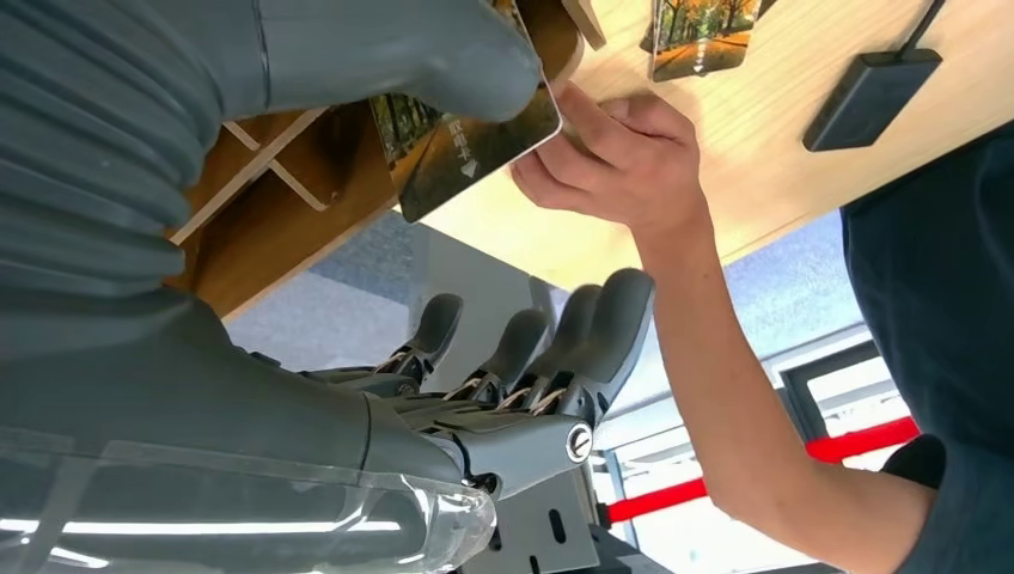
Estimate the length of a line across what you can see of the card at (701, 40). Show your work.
Real size ≈ 5.5 cm
Endpoints: (655, 40), (749, 40)
Size in the image = 749 - 655 = 94 px
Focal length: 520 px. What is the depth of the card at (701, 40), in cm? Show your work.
Depth = focal length × real size / size in the image = 520 × 5.5 / 94 = 30.4 cm
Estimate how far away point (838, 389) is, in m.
2.579
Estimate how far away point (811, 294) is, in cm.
217.5
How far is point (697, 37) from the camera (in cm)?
28.7
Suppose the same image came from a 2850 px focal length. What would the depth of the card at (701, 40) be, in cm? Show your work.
Depth = focal length × real size / size in the image = 2850 × 5.5 / 94 = 166.8 cm
